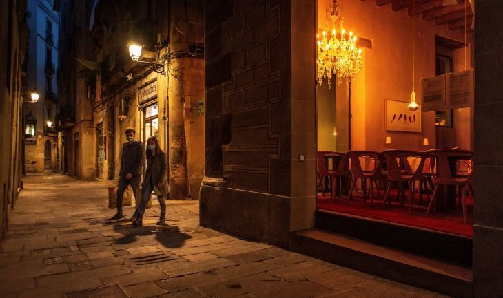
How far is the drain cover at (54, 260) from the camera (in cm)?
498.4
